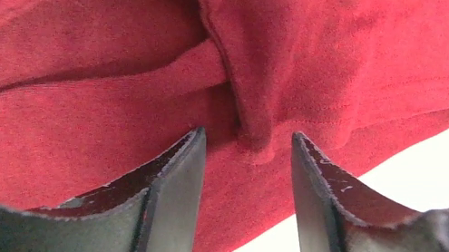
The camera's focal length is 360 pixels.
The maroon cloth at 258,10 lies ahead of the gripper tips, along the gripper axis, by 20 mm.
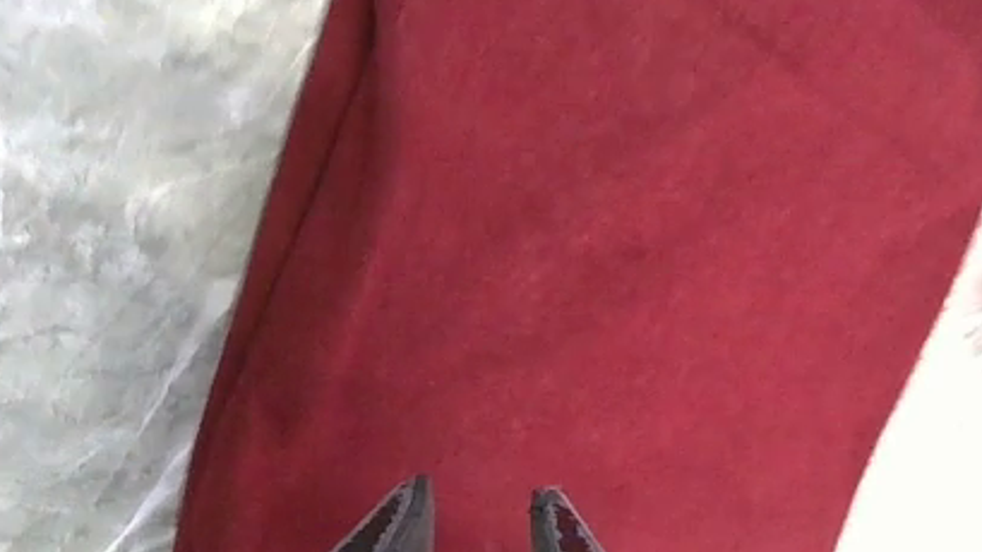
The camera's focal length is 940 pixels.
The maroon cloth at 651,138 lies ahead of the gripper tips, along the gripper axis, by 107 mm.
